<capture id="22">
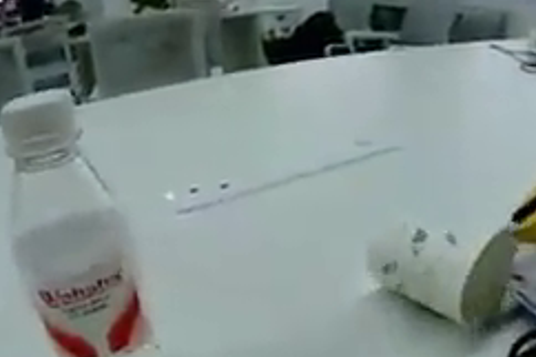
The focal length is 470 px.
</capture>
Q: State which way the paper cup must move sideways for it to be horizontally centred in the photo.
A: left
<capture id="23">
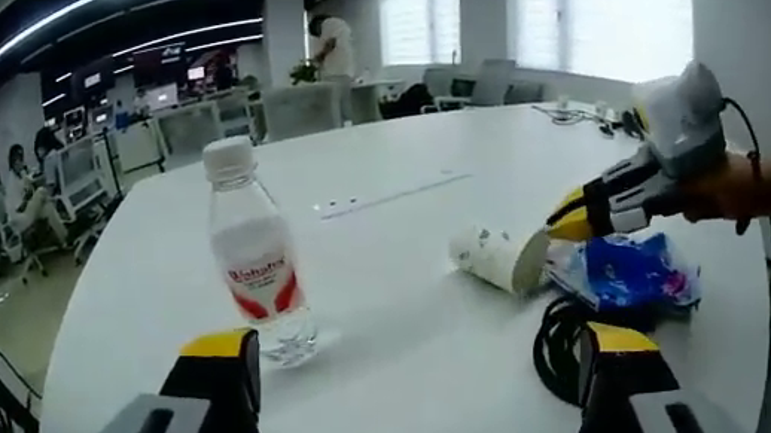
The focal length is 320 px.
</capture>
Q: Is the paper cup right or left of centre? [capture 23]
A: right
